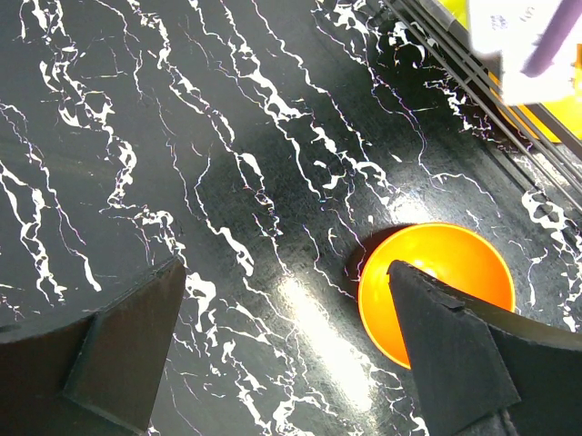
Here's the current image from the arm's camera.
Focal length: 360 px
Estimate how far the point at (128, 392) lies from the point at (516, 228) in the physical scene. Give it in cm. A rough figure will do. Reply in plain English. -> About 32 cm, straight-line.
In this picture, how far from the camera is the point at (545, 405)? Give it in cm. A rough figure will do. Reply in plain English. -> Around 6 cm.
How far is the point at (545, 405) from the point at (33, 17)? Give it in cm. A rough figure will do. Reply in plain English. -> My estimate is 49 cm.
I'd like the distance from the camera to the point at (128, 392). Give it in cm. A rough figure will do. Reply in plain English. -> Maybe 10 cm.
Is the point at (33, 17) in excess of 53 cm from the lens? (Y/N) -> N
Camera distance of the point at (516, 228)? Give it in cm. A rough figure will do. Reply in plain English. -> The depth is 31 cm.
